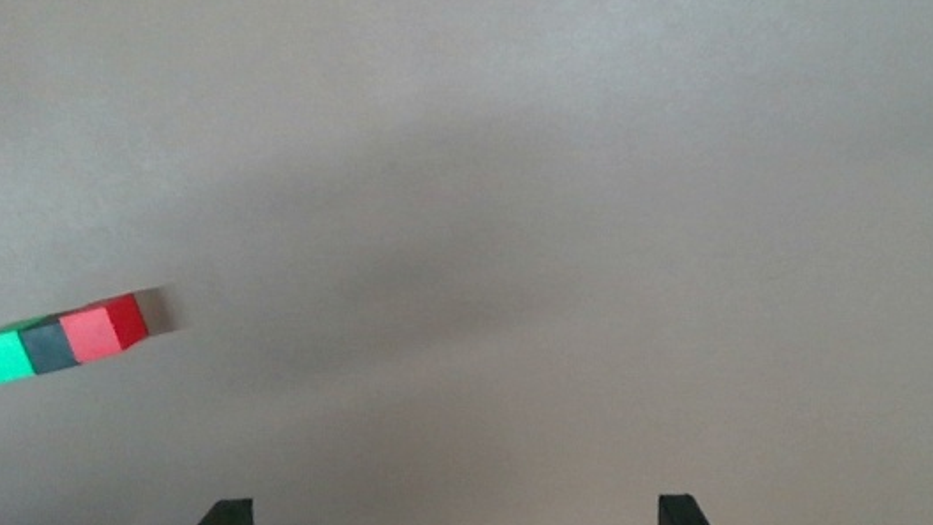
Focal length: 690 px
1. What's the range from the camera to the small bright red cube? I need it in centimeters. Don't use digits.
forty-eight centimetres
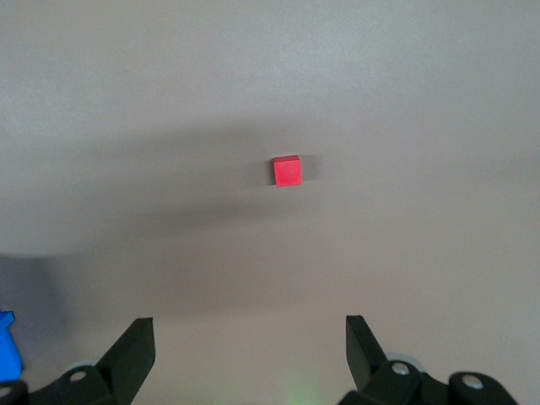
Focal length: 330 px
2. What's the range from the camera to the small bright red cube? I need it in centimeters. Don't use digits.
forty-four centimetres
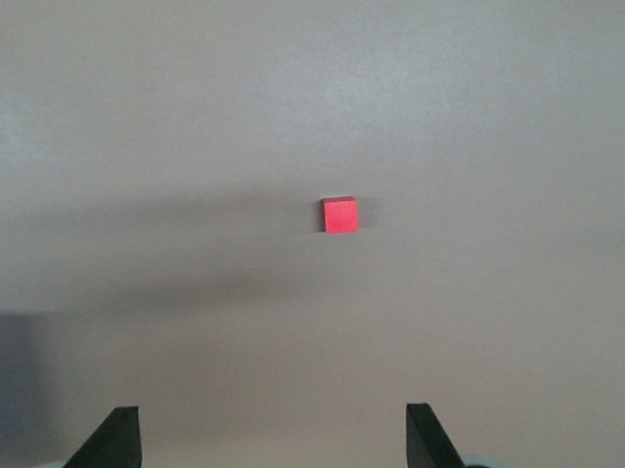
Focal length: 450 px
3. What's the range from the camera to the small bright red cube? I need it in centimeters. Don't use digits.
fifty-one centimetres
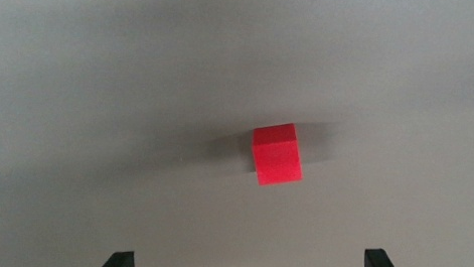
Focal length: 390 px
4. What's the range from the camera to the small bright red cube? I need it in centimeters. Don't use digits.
thirty centimetres
